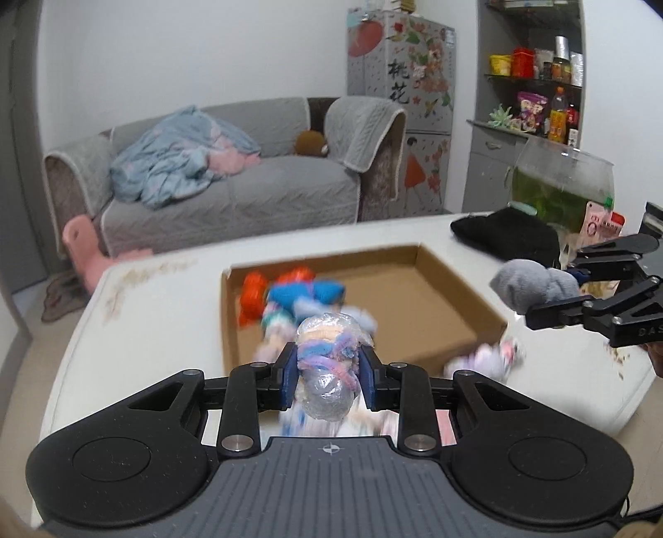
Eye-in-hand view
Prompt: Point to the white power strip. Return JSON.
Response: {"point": null}

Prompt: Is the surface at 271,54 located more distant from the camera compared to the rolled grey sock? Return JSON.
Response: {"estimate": true}

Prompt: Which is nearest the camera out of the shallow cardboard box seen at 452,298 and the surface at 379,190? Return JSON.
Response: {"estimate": "shallow cardboard box seen at 452,298"}

